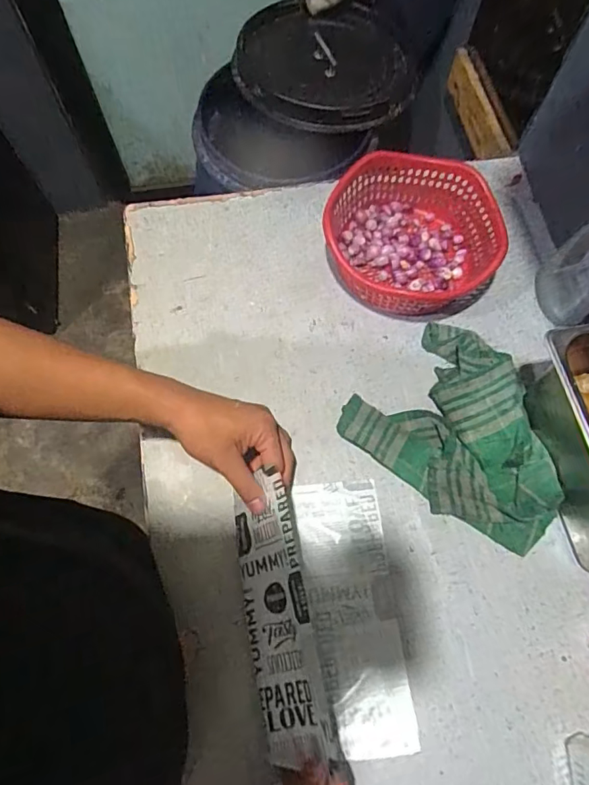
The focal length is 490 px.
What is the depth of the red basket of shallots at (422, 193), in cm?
65.6
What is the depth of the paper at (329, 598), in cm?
48.2
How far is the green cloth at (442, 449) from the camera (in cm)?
57.5
